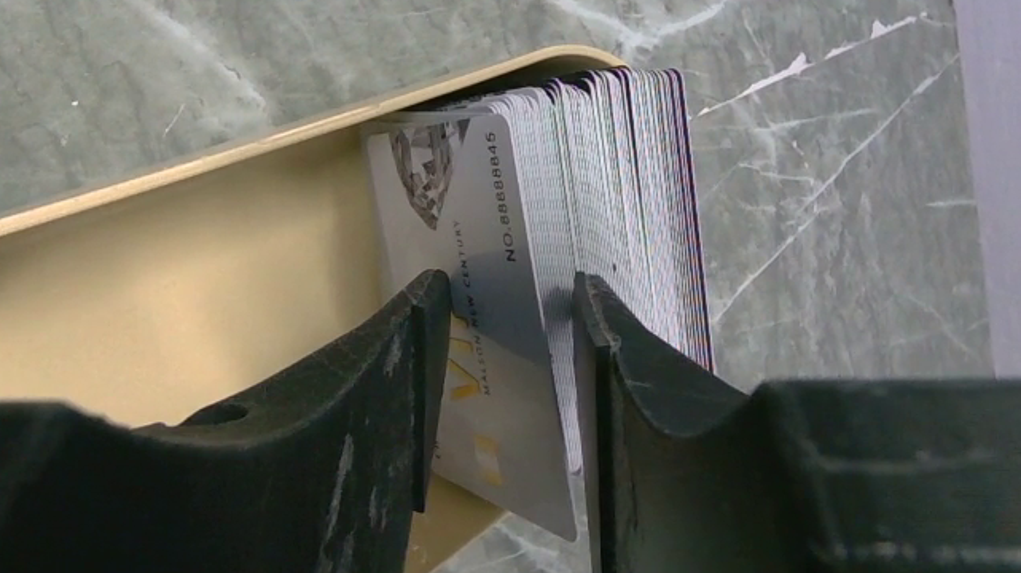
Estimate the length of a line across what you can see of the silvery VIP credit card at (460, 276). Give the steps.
Real span: about 9.6 cm
Endpoints: (433, 114), (500, 504)
Span in pixels = sqrt((500 - 433)^2 + (504 - 114)^2) = 396 px
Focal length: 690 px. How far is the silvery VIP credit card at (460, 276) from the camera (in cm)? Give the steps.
Distance from the camera = focal length * real span / span in pixels = 690 * 9.6 / 396 = 16.7 cm
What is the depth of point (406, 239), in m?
0.171
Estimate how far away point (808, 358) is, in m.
0.317
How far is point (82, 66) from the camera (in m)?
0.145
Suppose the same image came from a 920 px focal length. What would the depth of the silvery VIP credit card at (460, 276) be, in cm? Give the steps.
Distance from the camera = focal length * real span / span in pixels = 920 * 9.6 / 396 = 22.3 cm
